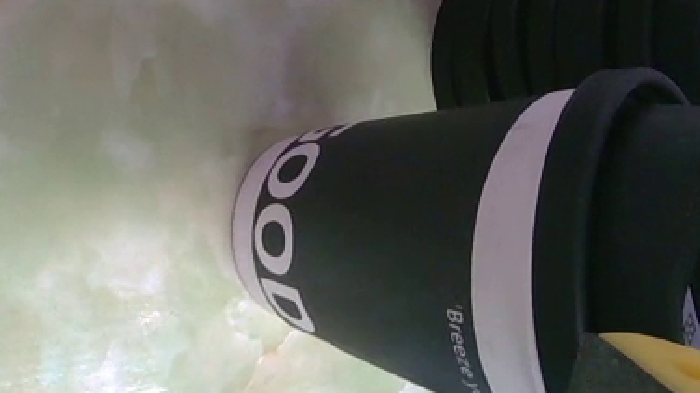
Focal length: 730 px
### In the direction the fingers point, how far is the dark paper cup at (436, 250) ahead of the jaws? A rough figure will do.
~2 in.

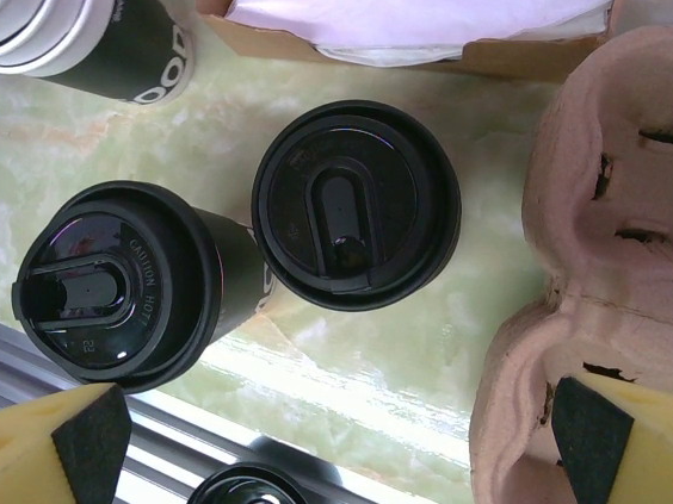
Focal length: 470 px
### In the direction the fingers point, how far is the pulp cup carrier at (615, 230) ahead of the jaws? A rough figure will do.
~5 in.

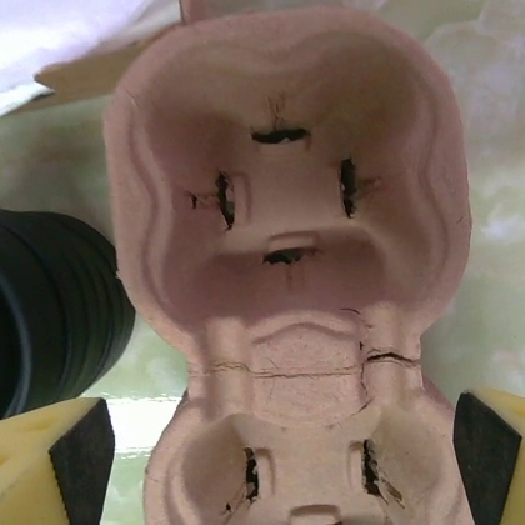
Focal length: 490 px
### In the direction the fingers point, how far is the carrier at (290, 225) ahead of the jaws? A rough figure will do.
~4 in.

